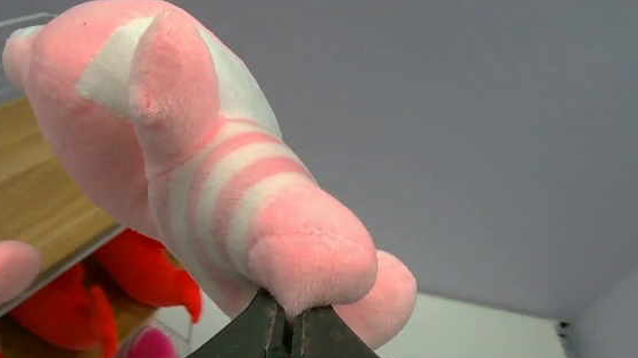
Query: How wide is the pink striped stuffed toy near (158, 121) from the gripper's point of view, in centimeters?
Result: To fit around the pink striped stuffed toy near (158, 121), the fingers should spread 6.5 centimeters.
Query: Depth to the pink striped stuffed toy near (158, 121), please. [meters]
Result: From the viewpoint of this photo, the pink striped stuffed toy near (158, 121) is 0.129 meters away.
